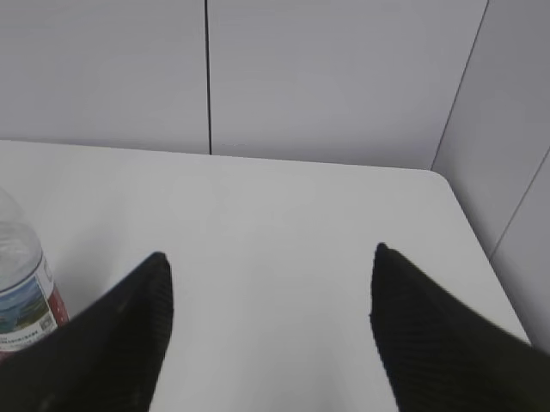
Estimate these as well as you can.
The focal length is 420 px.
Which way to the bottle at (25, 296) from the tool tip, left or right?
Left
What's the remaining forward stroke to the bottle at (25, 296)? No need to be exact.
About 0.16 m
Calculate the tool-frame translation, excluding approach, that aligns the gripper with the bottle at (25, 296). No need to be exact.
Left by 0.18 m / down by 0.13 m
